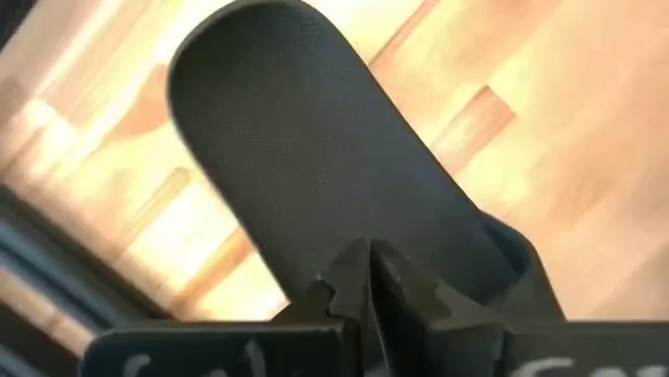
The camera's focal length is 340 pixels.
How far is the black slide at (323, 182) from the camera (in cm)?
18.8
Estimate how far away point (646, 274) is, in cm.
19.3
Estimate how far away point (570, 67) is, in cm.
18.2
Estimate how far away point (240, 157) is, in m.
0.187
